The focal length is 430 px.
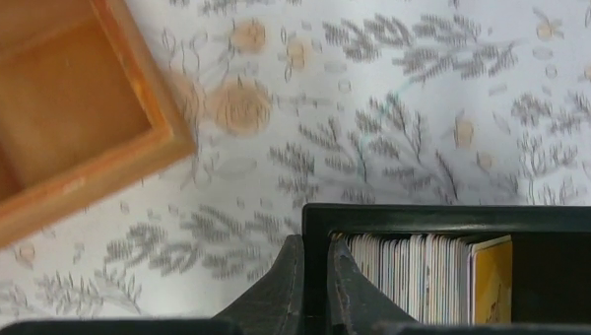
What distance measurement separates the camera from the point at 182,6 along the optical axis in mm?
230

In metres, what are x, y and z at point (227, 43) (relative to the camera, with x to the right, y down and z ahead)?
(-0.035, -0.064, 0.229)

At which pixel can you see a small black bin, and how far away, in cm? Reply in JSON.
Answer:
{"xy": [470, 216], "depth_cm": 13.5}

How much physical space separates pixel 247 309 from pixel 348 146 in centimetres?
15.4

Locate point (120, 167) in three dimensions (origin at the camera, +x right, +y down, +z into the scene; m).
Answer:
(-0.071, 0.000, 0.177)

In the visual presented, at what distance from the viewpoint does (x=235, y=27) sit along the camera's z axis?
0.230 m

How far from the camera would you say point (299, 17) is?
0.758 ft

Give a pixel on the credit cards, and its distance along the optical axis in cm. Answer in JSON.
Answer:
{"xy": [421, 267], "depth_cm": 15.1}

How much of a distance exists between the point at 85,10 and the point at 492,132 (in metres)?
0.218

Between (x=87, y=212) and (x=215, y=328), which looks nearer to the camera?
(x=215, y=328)

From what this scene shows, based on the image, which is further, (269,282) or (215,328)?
(269,282)

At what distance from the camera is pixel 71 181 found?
173 millimetres

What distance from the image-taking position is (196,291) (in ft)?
0.714

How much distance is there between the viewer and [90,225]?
0.721 ft

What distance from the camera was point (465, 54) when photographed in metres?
0.231

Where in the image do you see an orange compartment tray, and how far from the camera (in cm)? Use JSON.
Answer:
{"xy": [27, 120], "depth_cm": 22.1}

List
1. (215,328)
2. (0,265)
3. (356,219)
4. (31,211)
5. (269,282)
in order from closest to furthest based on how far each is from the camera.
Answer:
(215,328) < (269,282) < (356,219) < (31,211) < (0,265)

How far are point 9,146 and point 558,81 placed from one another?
0.955 feet

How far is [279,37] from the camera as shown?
0.230 m

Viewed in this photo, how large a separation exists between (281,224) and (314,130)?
52 millimetres
